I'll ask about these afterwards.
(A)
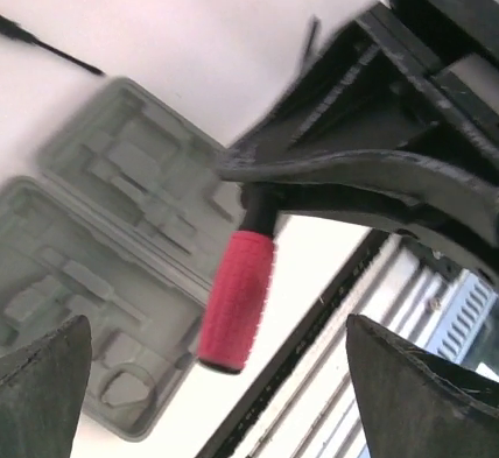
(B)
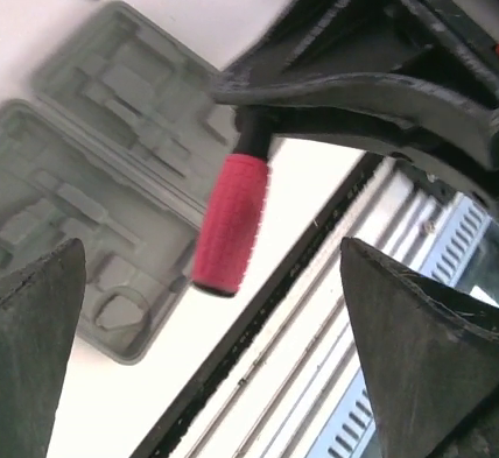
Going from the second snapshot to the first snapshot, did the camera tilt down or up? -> up
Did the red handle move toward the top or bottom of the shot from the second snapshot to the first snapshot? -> bottom
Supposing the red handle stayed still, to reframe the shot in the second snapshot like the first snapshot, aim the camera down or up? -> up
